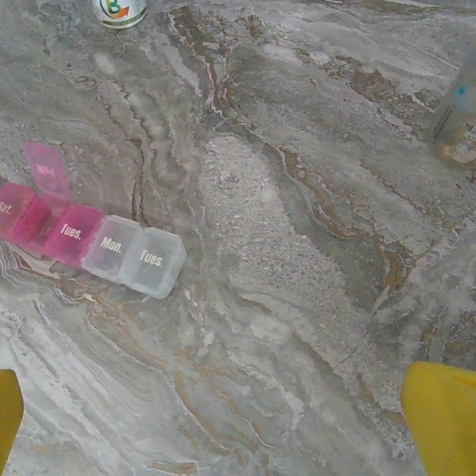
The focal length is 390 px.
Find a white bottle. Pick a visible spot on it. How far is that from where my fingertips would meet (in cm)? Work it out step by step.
Where the fingertips would meet: at (212, 385), depth ≈ 9.3 cm
White bottle: at (117, 14), depth ≈ 35.1 cm
Forward = object depth - fingertip depth = 35.1 - 9.3 = 25.8 cm
Right of the fingertips ≈ -8.3 cm
Down from the fingertips ≈ -24.0 cm
Distance = sqrt(forward^2 + right^2 + down^2) = sqrt(25.8^2 + (-8.3)^2 + (-24.0)^2) = 36.2 cm
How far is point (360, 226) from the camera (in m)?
0.252
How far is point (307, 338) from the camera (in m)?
0.228
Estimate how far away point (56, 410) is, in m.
0.230
